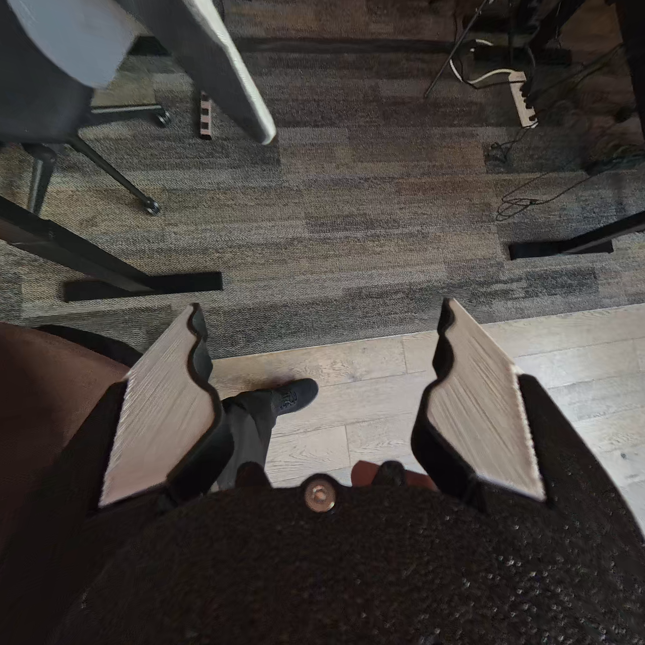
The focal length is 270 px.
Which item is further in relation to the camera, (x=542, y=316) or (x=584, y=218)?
(x=584, y=218)

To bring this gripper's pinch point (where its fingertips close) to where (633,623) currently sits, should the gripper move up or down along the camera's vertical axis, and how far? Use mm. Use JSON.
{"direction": "down", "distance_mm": 59}

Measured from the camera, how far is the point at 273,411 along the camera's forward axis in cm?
71.4

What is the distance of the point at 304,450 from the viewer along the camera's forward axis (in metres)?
1.072

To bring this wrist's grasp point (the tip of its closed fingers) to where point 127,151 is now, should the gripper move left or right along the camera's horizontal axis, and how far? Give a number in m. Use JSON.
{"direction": "left", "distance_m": 0.796}

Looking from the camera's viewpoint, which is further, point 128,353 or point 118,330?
point 118,330

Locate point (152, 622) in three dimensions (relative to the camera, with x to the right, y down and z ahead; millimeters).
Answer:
(-24, 42, 38)

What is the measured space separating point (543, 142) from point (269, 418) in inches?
73.84

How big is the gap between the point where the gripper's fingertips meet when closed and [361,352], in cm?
101.6

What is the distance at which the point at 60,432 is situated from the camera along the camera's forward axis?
6.49 inches

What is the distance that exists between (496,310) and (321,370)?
2.829 feet

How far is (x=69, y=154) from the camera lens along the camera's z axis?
1068mm

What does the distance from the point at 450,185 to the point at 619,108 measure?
3.797ft

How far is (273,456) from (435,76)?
6.026 ft

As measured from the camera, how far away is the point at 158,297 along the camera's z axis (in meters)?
1.059

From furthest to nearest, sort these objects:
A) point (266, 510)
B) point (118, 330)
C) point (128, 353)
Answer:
point (118, 330) > point (128, 353) > point (266, 510)

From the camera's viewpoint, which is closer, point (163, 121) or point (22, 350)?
point (22, 350)

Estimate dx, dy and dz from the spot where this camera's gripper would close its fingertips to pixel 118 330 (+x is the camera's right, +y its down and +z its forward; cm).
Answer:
(-77.2, 4.4, 87.2)

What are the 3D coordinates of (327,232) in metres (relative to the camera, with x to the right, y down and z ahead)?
(0.020, -0.394, 1.187)

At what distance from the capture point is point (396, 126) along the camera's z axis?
1.291m

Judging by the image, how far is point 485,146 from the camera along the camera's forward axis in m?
1.349

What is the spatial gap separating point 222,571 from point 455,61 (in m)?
2.023

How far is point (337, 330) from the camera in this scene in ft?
3.755

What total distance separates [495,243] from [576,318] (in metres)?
0.539

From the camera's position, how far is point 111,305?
103.1cm

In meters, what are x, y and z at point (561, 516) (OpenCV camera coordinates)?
(0.046, 0.038, 0.052)

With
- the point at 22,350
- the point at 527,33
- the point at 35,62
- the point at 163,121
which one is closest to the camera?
the point at 22,350
